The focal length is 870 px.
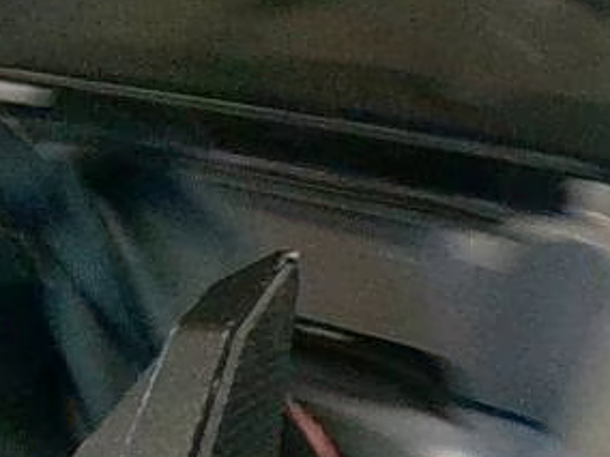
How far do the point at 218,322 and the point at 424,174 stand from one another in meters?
0.290

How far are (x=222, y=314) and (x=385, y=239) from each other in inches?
11.33

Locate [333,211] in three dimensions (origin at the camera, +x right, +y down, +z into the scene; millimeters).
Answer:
(14, -8, 402)

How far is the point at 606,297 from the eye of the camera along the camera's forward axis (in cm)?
28.7

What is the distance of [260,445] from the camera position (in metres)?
0.093

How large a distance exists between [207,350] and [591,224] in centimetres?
24.0

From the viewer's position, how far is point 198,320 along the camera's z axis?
94 mm

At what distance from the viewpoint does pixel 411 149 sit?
383 millimetres

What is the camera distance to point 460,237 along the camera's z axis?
340 millimetres

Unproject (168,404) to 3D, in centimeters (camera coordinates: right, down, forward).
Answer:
(-1.2, 1.6, 8.2)

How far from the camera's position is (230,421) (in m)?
0.083

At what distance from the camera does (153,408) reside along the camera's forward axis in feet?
0.270

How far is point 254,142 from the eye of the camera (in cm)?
44.1

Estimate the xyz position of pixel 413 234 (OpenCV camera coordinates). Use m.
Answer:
(0.046, 0.003, 0.364)

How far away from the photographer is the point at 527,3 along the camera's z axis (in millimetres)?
337
